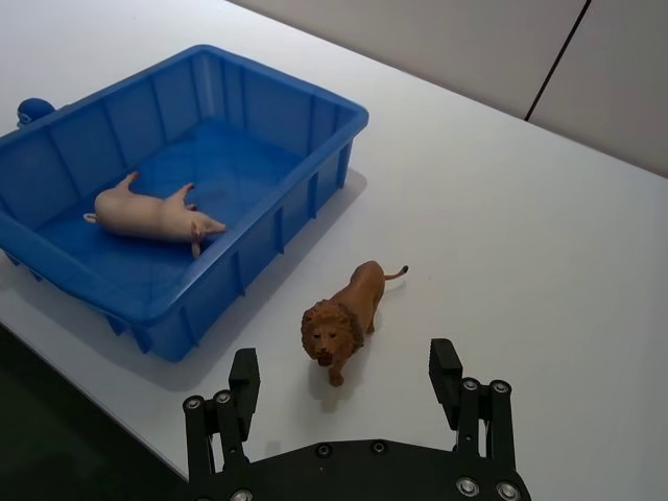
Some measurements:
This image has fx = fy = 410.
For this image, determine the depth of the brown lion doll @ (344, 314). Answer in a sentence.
The brown lion doll @ (344, 314) sits about 21.7cm away.
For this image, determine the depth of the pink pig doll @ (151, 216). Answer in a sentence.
The pink pig doll @ (151, 216) sits about 29.3cm away.
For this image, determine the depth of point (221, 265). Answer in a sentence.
Point (221, 265) sits about 23.2cm away.
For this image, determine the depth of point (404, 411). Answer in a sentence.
Point (404, 411) sits about 25.5cm away.
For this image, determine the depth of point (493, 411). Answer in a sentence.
Point (493, 411) sits about 14.0cm away.
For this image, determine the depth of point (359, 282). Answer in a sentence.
Point (359, 282) sits about 25.3cm away.
